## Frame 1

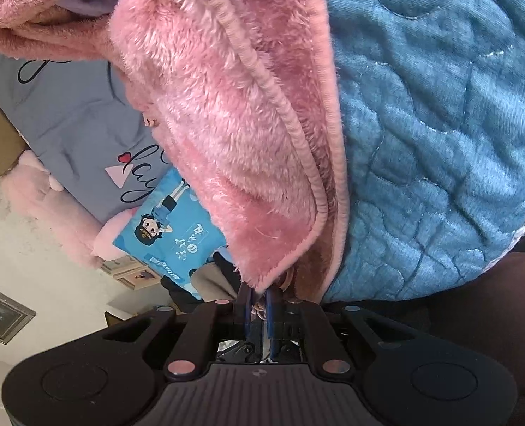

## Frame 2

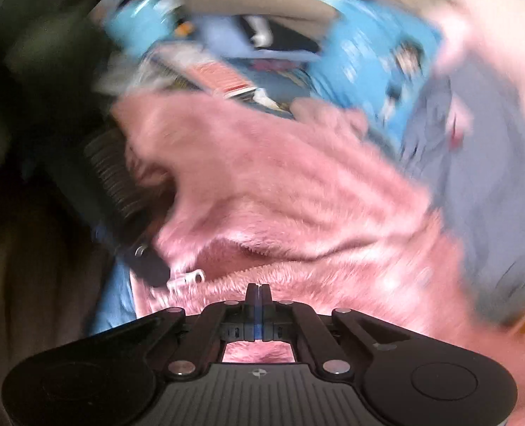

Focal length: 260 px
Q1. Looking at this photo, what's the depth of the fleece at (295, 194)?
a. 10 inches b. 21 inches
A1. a. 10 inches

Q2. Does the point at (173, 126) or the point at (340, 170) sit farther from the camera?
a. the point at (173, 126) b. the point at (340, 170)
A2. b. the point at (340, 170)

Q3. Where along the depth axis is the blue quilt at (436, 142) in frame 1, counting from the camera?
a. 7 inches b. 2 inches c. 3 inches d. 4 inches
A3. c. 3 inches

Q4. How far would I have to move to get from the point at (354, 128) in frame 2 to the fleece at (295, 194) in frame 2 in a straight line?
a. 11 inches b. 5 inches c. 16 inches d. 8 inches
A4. c. 16 inches

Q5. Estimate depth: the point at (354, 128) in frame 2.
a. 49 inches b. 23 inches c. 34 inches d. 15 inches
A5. b. 23 inches

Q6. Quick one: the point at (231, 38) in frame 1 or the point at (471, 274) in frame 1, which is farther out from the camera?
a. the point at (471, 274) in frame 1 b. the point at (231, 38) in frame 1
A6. a. the point at (471, 274) in frame 1

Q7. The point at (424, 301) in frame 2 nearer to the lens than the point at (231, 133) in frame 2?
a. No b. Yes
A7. a. No

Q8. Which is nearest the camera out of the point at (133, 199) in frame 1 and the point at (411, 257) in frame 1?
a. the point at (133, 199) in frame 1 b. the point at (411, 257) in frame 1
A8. b. the point at (411, 257) in frame 1

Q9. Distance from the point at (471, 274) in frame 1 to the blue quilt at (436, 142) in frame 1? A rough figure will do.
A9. 3 inches

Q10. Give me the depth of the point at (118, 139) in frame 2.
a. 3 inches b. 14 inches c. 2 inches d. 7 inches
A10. d. 7 inches

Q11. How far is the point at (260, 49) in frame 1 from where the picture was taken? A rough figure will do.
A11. 3 inches

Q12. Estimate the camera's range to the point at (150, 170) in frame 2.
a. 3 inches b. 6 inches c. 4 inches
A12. b. 6 inches

